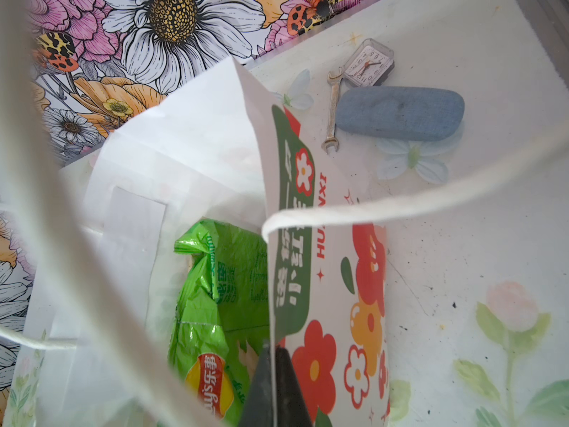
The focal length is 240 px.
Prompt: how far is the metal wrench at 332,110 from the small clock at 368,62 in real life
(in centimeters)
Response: 7.8 centimeters

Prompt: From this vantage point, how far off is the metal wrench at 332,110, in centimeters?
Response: 40.9 centimeters

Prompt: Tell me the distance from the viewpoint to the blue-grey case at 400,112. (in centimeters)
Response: 32.8 centimeters

